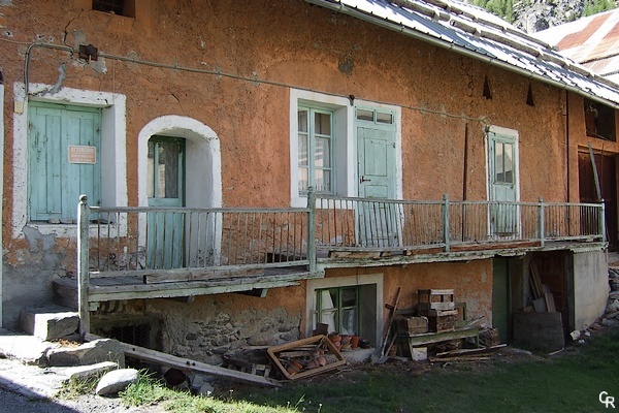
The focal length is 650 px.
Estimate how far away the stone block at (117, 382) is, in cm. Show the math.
Opposite edges: (95, 393), (137, 369)
Real span ≈ 38.6 cm
Apparent span = √((137 − 95)² + (393 − 369)²) = 48 px
Distance from the camera = focal length × real span / apparent span = 650 × 38.6 / 48 = 522.7 cm
